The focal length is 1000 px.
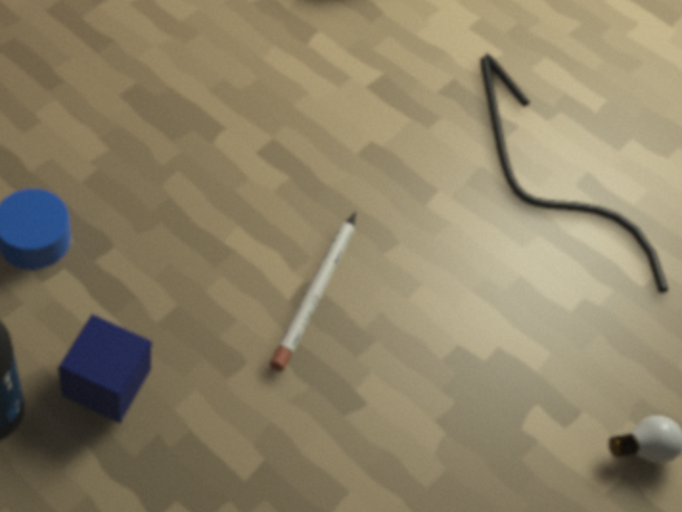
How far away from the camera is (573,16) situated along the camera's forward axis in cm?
79.7

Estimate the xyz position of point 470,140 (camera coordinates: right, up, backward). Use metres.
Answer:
(0.088, 0.079, -0.710)

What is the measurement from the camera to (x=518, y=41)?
0.773 m

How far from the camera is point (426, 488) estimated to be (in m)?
0.565

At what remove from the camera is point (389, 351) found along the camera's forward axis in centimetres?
60.8

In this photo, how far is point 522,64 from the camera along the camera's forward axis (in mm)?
760

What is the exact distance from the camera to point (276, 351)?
1.919 ft

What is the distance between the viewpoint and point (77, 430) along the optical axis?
54.5cm

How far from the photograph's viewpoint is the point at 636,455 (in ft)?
1.929

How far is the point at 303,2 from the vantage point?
0.760 m
